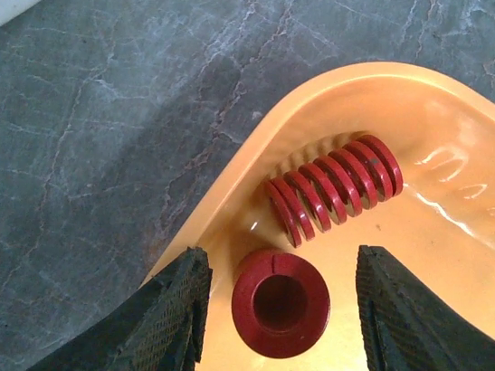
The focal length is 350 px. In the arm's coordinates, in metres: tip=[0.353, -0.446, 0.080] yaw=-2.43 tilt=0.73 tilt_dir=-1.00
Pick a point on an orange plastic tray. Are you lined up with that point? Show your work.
Orange plastic tray: at (477, 222)
Where the gripper would land if lowered straight down: (283, 279)
Gap right in the picture ≈ 0.097 m
Gap up in the picture ≈ 0.022 m
Picture right, in the arm's axes = (cos(yaw), sin(yaw)) = (cos(-2.43), sin(-2.43)) = (-0.757, -0.653)
Picture up, in the arm's axes = (-sin(yaw), cos(yaw)) = (0.653, -0.757)
Move = gap right × picture right + gap up × picture up = 0.097 × (-0.757, -0.653) + 0.022 × (0.653, -0.757) = (-0.059, -0.080) m
New position = tip + move = (0.353, -0.446) + (-0.059, -0.080) = (0.294, -0.526) m
Length of the move = √((-0.059)² + (-0.080)²) = 0.099 m
Lined up (within 0.02 m)? 0.099 ≥ 0.02, so no
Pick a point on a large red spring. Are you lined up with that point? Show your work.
Large red spring: at (358, 175)
Where the gripper would land if lowered straight down: (283, 279)
Gap right in the picture ≈ 0.031 m
Gap up in the picture ≈ 0.036 m
Picture right, in the arm's axes = (cos(yaw), sin(yaw)) = (cos(-2.43), sin(-2.43)) = (-0.757, -0.653)
Picture up, in the arm's axes = (-sin(yaw), cos(yaw)) = (0.653, -0.757)
Move = gap right × picture right + gap up × picture up = 0.031 × (-0.757, -0.653) + 0.036 × (0.653, -0.757) = (0.000, -0.047) m
New position = tip + move = (0.353, -0.446) + (0.000, -0.047) = (0.353, -0.493) m
Length of the move = √(0.000² + (-0.047)²) = 0.047 m
Lined up (within 0.02 m)? 0.047 ≥ 0.02, so no
